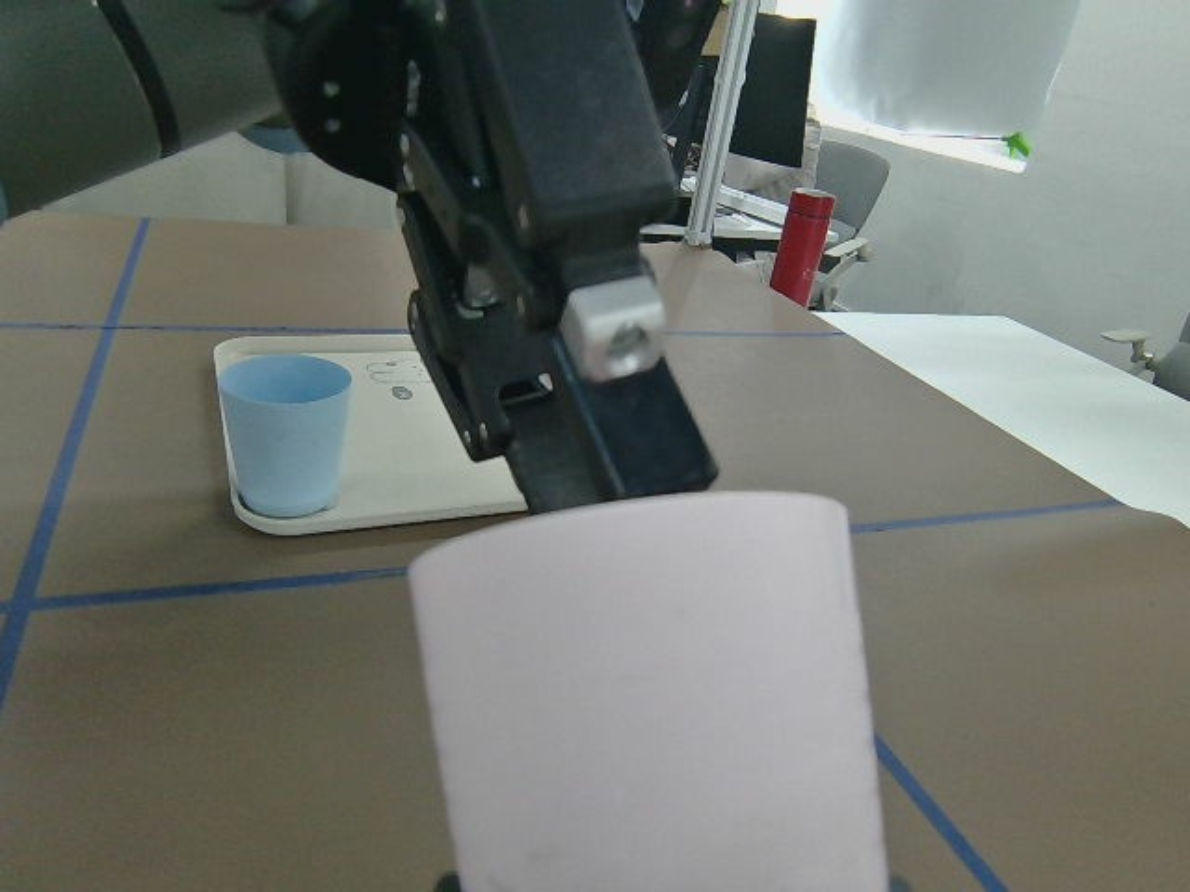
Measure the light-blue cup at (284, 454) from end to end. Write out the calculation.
True size ≈ 10.1 cm
Edges: (284, 355), (284, 517)
Size in pixels = 517 − 355 = 162 px
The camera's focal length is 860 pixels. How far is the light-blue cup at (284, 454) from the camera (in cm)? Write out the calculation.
Depth = focal length × true size / size in pixels = 860 × 10.1 / 162 = 53.6 cm
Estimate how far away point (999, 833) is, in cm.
39.0
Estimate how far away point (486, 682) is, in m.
0.11
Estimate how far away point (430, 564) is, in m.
0.12
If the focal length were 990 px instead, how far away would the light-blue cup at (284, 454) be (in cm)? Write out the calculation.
Depth = focal length × true size / size in pixels = 990 × 10.1 / 162 = 61.7 cm
